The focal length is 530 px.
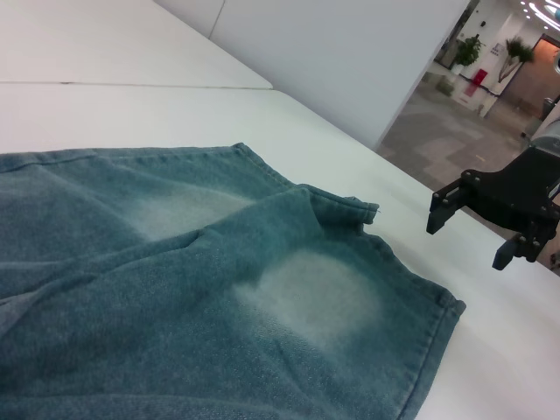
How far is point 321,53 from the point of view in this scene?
925 millimetres

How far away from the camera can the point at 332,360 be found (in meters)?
0.36

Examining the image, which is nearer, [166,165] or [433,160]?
[166,165]

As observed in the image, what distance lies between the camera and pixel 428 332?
46.0cm

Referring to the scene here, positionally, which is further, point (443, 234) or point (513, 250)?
point (443, 234)

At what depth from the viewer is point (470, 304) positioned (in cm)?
55.4

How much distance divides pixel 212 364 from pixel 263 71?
0.76 meters

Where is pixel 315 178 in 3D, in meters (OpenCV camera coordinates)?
(0.051, -0.043, 0.658)

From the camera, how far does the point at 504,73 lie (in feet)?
18.46

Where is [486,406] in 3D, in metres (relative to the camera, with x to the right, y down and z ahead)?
(0.161, 0.148, 0.410)

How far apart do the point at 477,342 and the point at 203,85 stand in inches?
19.47

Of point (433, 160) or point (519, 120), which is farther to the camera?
point (519, 120)

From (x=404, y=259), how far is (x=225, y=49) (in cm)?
60.5

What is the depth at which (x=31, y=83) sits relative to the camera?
50.7 cm

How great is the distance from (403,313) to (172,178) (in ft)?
0.78

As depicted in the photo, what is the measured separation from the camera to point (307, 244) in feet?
1.58

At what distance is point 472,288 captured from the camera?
23.41 inches
